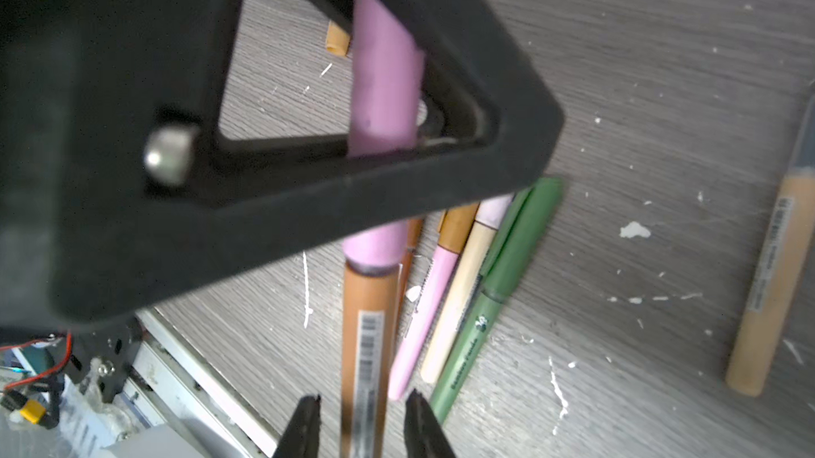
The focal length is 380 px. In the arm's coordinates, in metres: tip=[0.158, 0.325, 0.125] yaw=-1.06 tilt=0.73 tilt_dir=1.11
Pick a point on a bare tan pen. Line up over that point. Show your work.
Bare tan pen: pixel (804, 186)
Going straight down, the gripper lands at: (362, 414)
Offset right in the picture ≈ 0.127 m
Offset up in the picture ≈ 0.057 m
Picture right, in the arm's axes = (cos(yaw), sin(yaw)) = (cos(-1.06), sin(-1.06)) = (0.489, -0.872)
Picture up, in the arm's axes = (-sin(yaw), cos(yaw)) = (0.872, 0.489)
Move = offset right × picture right + offset up × picture up = 0.127 × (0.489, -0.872) + 0.057 × (0.872, 0.489) = (0.112, -0.083) m
New position = tip + move = (0.158, 0.325) + (0.112, -0.083) = (0.270, 0.242) m
Length of the move = √(0.112² + (-0.083)²) = 0.139 m
Lined up before moving (within 0.02 m)? 0.139 ≥ 0.02, so no
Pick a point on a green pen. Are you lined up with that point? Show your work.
Green pen: pixel (535, 203)
Going straight down, the gripper lands at: (362, 414)
Offset right in the picture ≈ 0.037 m
Offset up in the picture ≈ 0.055 m
Picture right, in the arm's axes = (cos(yaw), sin(yaw)) = (cos(-1.06), sin(-1.06)) = (0.489, -0.872)
Picture up, in the arm's axes = (-sin(yaw), cos(yaw)) = (0.872, 0.489)
Move = offset right × picture right + offset up × picture up = 0.037 × (0.489, -0.872) + 0.055 × (0.872, 0.489) = (0.066, -0.005) m
New position = tip + move = (0.158, 0.325) + (0.066, -0.005) = (0.224, 0.320) m
Length of the move = √(0.066² + (-0.005)²) = 0.066 m
Lined up (within 0.02 m)? 0.066 ≥ 0.02, so no
